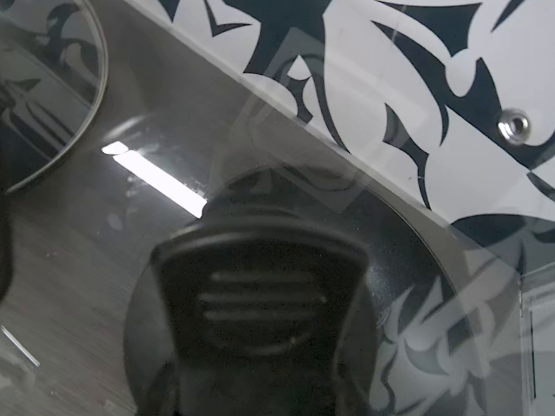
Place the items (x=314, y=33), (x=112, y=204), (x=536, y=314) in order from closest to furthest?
(x=112, y=204) < (x=314, y=33) < (x=536, y=314)

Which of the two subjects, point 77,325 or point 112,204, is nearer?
point 77,325

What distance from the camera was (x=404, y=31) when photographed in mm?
471

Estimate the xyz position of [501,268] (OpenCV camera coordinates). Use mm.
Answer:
(305, 73, 594)

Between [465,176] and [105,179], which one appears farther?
[465,176]

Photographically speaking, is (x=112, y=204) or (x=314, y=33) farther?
(x=314, y=33)

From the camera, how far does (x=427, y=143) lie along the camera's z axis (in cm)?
56.7

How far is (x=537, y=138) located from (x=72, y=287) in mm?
531

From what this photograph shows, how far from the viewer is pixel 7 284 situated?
9.2 cm

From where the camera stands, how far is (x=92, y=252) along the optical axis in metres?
0.389

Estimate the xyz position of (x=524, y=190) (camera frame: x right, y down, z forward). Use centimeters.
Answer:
(32.8, -2.5, 56.8)

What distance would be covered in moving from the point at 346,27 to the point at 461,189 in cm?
27.6

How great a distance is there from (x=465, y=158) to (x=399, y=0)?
224 mm

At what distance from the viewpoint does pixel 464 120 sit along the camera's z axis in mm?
523

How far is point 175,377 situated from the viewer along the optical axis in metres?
0.088

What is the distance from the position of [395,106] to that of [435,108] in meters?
0.050

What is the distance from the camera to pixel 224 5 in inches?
20.82

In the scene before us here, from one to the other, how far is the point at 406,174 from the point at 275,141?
0.696 feet

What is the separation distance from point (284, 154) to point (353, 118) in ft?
0.398

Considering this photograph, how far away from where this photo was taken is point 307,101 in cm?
58.9

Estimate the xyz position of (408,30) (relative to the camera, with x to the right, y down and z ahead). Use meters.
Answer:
(0.152, -0.194, 0.469)

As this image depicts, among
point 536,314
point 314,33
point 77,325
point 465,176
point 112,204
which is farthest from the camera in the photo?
point 536,314

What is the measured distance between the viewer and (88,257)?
0.387 metres
